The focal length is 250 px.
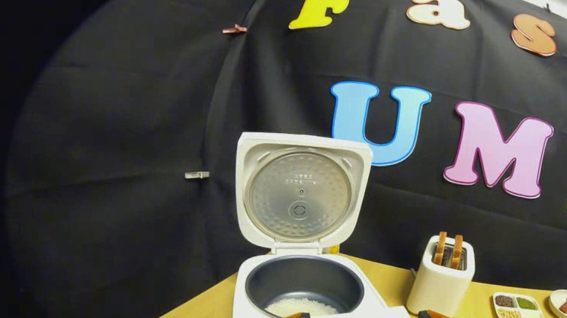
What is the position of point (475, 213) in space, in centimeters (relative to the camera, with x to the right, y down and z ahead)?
(58.8, 17.3, 56.7)

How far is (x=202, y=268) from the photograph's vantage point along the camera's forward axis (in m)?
0.948

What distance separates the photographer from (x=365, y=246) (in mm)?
744

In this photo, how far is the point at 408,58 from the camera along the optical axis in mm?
694

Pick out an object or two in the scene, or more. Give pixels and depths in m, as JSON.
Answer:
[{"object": "toaster", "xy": [441, 284], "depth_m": 0.356}, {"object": "open rice cooker", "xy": [319, 307], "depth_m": 0.399}]

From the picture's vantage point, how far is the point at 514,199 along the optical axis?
0.498 m

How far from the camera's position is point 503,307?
1.019ft

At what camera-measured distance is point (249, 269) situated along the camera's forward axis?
1.319 ft

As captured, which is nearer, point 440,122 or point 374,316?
point 374,316

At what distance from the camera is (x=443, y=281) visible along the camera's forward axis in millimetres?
354

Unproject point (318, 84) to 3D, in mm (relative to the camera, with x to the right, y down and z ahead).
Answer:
(109, -313, 852)

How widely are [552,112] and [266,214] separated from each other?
941mm

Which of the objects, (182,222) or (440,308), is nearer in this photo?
(440,308)

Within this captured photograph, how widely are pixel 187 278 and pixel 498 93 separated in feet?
4.652

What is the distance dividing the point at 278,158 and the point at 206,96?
70.1cm

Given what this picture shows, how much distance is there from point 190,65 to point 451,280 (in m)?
1.141

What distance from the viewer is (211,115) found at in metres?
0.993

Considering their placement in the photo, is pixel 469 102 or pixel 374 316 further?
pixel 469 102
